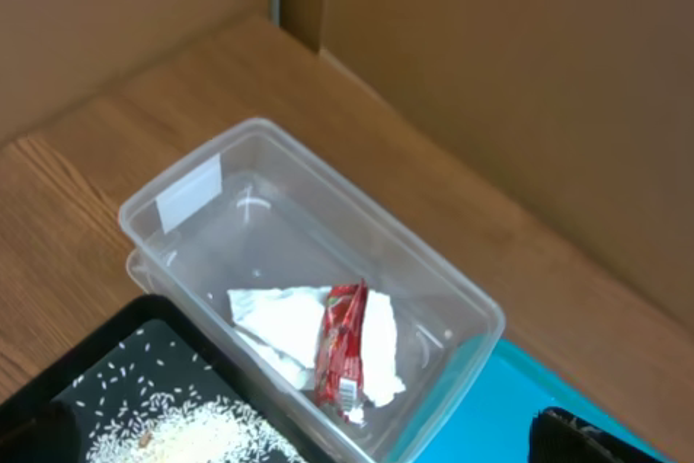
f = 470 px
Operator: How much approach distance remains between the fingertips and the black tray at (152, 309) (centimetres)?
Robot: Something like 31.3 cm.
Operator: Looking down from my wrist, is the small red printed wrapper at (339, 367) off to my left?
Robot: no
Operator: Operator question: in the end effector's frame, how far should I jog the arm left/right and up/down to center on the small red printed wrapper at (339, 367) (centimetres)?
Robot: The gripper should go 2.9 cm right and 20.2 cm down.
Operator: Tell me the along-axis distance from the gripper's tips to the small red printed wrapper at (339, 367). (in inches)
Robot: 10.6 in along the approach axis.
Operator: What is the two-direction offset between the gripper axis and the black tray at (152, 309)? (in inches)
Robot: To center the black tray at (152, 309) on the tool axis, the gripper moves 5.8 in left and 6.7 in down.
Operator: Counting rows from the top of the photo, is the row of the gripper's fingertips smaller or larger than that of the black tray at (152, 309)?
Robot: The row number is larger for the gripper's fingertips.
